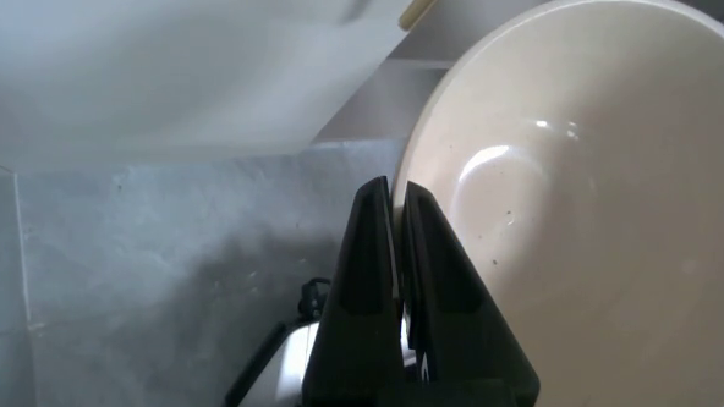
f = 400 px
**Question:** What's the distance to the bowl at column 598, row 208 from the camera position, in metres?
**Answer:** 0.165

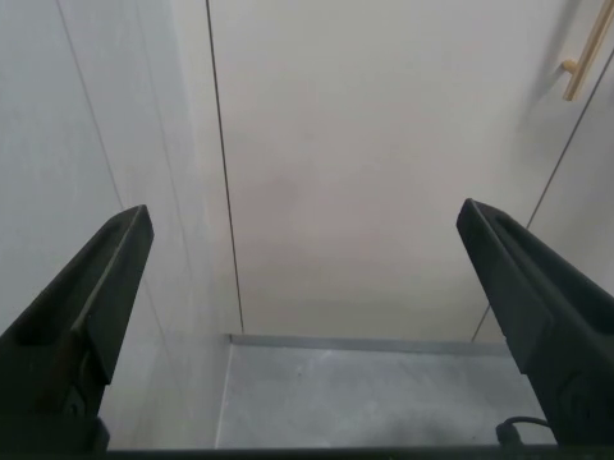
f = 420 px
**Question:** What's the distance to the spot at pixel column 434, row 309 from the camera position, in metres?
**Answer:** 0.688

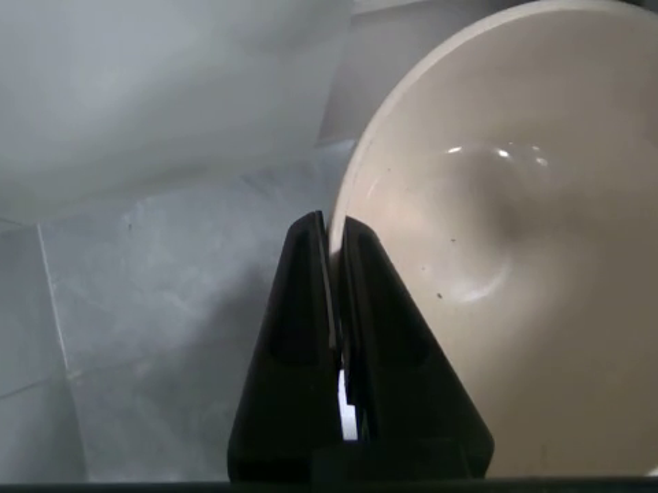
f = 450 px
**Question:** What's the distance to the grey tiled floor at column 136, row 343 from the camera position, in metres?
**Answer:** 0.651

